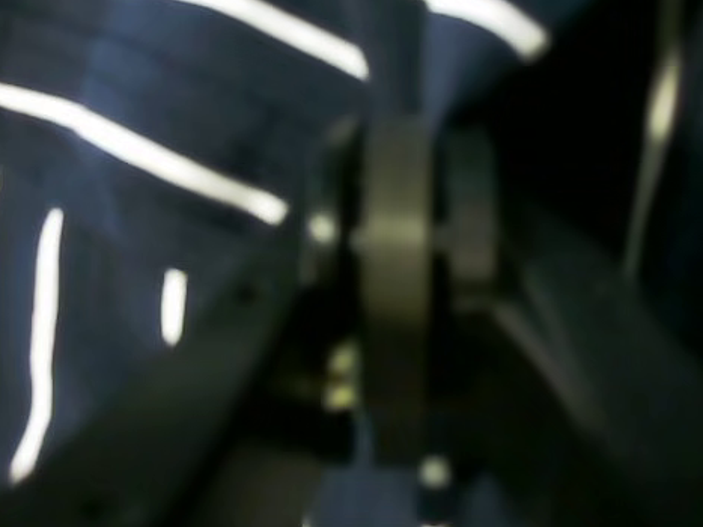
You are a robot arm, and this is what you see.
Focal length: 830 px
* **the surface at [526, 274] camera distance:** 8.4 centimeters.
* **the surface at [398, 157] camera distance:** 9.5 centimeters.
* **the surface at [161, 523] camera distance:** 6.0 centimeters.
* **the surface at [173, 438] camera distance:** 6.7 centimeters.
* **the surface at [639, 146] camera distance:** 10.3 centimeters.
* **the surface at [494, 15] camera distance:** 10.1 centimeters.
